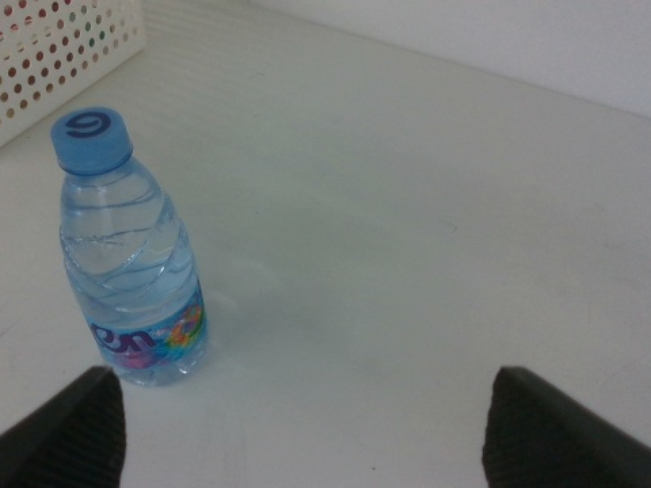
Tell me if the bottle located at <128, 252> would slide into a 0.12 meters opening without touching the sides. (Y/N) Y
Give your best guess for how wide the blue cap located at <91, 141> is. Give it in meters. A grasp on the blue cap located at <91, 141> requires a jaw opening of about 0.030 meters.
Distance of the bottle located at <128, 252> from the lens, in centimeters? The distance between the lens and the bottle located at <128, 252> is 28.8 centimeters.
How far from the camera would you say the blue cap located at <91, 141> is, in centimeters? Looking through the camera, the blue cap located at <91, 141> is about 25.9 centimeters away.
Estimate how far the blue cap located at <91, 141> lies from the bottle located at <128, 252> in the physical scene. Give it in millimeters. The vector from the bottle located at <128, 252> to the blue cap located at <91, 141> has a length of 56 millimeters.
